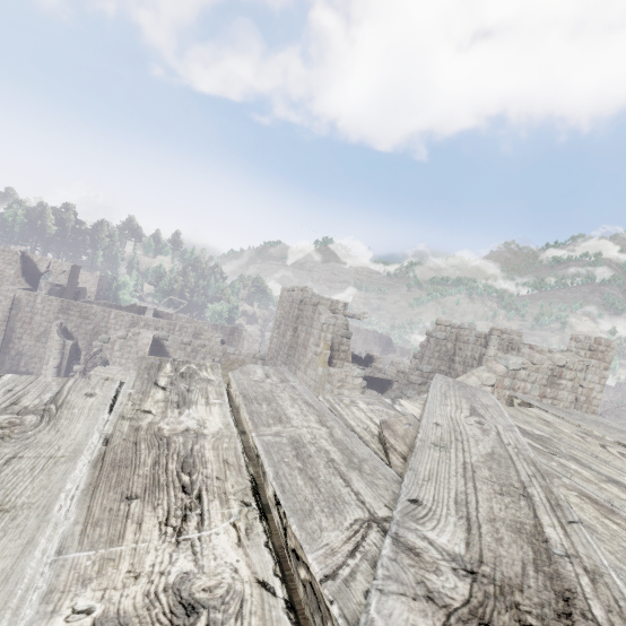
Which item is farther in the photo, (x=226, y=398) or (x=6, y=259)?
(x=6, y=259)

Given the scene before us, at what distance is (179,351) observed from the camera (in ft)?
93.2

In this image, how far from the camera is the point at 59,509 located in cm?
109

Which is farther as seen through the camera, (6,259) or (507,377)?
(6,259)

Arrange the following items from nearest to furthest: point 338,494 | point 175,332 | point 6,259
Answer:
point 338,494, point 175,332, point 6,259

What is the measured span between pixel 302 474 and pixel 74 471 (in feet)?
2.64

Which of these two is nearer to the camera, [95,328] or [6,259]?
[95,328]

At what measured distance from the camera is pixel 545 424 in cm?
292

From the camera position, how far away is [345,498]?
122 cm

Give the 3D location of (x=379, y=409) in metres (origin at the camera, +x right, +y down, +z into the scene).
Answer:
(0.47, 0.70, 2.52)

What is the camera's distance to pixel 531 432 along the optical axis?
2645 millimetres

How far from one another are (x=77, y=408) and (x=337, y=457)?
1255 mm

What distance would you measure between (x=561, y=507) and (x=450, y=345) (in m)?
24.4

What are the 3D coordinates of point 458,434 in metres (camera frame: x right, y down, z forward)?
(0.75, 0.64, 1.81)

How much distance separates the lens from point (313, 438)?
5.59ft

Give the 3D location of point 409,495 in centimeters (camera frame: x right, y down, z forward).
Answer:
(30, 56, 107)

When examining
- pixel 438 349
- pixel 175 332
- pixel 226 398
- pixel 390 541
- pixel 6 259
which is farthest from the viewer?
pixel 6 259

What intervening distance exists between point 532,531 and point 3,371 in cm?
3624

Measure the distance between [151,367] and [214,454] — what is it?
3.72ft

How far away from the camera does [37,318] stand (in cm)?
2858

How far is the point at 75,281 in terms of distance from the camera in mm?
45179

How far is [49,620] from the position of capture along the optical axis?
0.75 m

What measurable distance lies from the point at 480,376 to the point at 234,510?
48.0 ft
